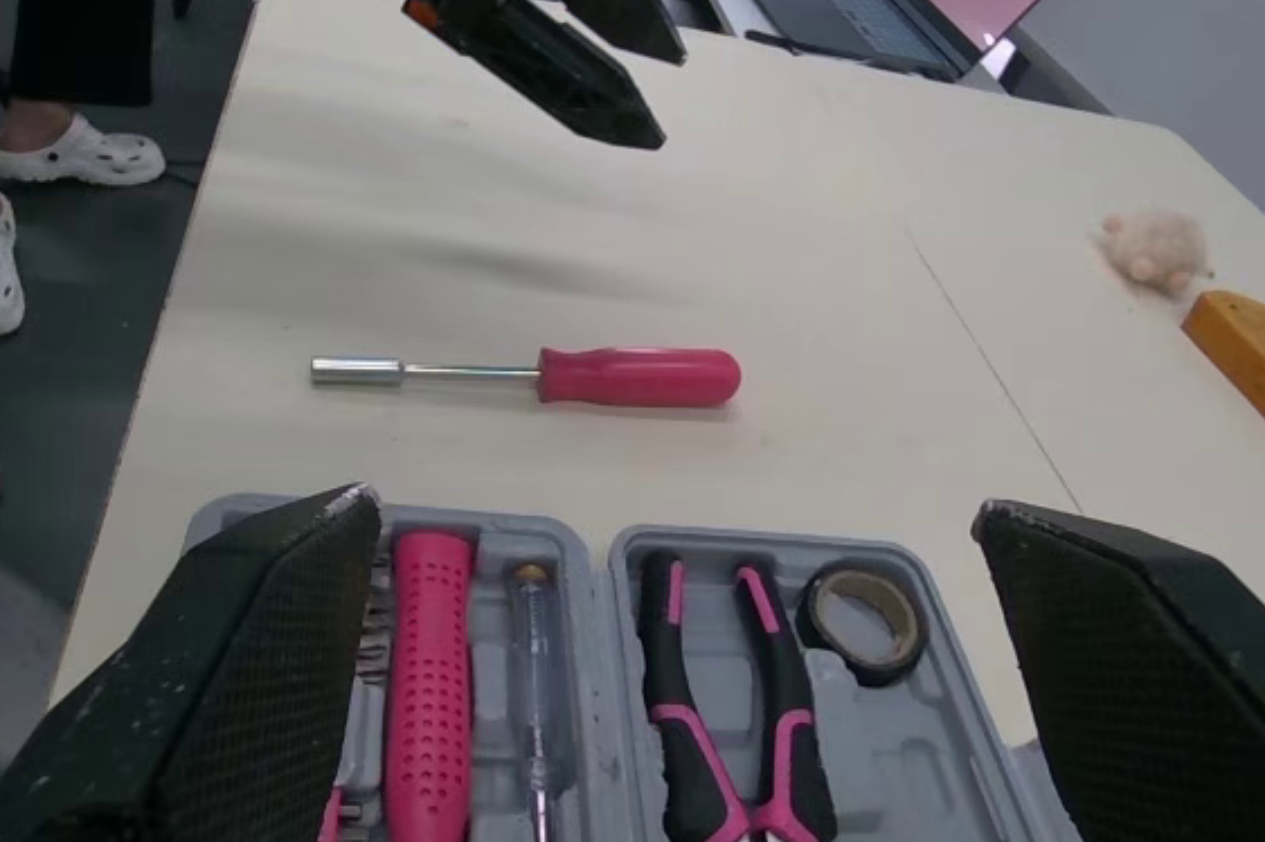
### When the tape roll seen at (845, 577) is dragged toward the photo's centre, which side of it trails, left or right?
right

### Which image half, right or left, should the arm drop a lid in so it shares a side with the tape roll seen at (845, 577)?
right

